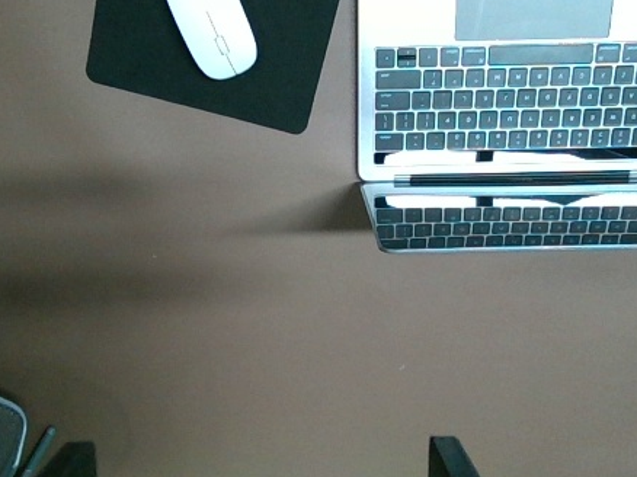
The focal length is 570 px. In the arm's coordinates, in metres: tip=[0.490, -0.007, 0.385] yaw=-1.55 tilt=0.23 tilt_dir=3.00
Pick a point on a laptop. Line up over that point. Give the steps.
Laptop: at (531, 57)
Going straight down, the gripper lands at: (304, 177)
Gap right in the image ≈ 0.201 m
Gap up in the image ≈ 0.105 m
Image right, in the arm's axes = (cos(yaw), sin(yaw)) = (cos(-1.55), sin(-1.55)) = (0.021, -1.000)
Image up, in the arm's axes = (-sin(yaw), cos(yaw)) = (1.000, 0.021)
Move = gap right · image right + gap up · image up = 0.201 · (0.021, -1.000) + 0.105 · (1.000, 0.021) = (0.109, -0.199) m
Target = tip + move = (0.490, -0.007) + (0.109, -0.199) = (0.599, -0.206) m
Distance to move = √(0.109² + (-0.199)²) = 0.227 m
Already lined up (within 0.02 m)? 0.227 ≥ 0.02, so no
